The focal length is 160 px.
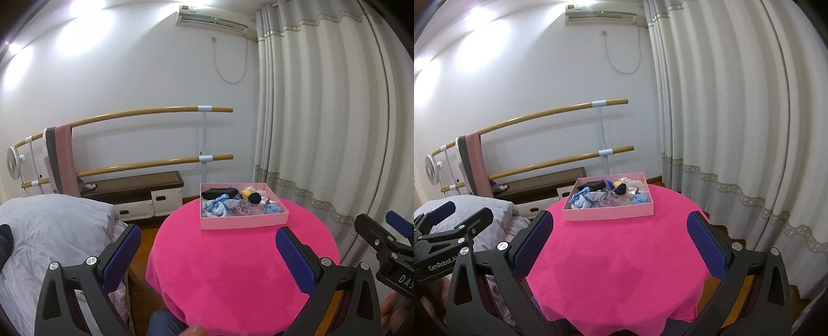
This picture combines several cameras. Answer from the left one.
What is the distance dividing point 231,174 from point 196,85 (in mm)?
1216

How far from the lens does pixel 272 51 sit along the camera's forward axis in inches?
48.19

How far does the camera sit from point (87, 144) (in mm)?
1430

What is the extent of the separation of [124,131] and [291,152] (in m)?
1.741

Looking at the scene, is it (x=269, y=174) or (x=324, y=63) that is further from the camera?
(x=269, y=174)

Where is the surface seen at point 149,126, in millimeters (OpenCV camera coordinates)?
(-630, -521, 1615)

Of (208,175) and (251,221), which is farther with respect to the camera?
(208,175)

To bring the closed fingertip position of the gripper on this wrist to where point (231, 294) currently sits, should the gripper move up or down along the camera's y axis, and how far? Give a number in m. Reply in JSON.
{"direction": "down", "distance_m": 0.259}

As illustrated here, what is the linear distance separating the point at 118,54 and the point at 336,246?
86.88 inches

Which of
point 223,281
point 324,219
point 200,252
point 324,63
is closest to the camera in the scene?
point 223,281

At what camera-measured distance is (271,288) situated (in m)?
0.323

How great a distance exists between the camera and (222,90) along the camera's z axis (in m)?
1.678

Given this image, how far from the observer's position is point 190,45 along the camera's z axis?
4.440 ft

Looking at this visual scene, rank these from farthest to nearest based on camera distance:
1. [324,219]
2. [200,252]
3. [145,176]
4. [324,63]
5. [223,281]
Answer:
[145,176] > [324,219] > [324,63] > [200,252] > [223,281]

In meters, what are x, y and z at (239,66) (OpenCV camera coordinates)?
(0.381, -1.309, 1.604)

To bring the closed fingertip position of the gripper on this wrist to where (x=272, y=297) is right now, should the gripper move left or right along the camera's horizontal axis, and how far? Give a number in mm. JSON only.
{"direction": "right", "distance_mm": 162}

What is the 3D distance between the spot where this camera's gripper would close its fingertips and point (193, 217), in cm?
51.2

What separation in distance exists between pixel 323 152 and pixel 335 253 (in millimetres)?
942

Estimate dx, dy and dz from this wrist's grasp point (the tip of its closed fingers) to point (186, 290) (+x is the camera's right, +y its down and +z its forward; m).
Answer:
(-0.054, 0.252, 0.200)

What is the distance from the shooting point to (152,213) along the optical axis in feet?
5.341

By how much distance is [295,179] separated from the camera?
1.455m

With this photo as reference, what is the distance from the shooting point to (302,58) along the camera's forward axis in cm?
94.8

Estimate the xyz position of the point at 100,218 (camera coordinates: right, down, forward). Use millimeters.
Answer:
(-509, 205, 631)

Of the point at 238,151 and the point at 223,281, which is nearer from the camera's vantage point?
the point at 223,281

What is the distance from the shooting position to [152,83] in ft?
4.641

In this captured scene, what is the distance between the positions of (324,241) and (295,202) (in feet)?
3.477

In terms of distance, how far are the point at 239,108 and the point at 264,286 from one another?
1.882 m
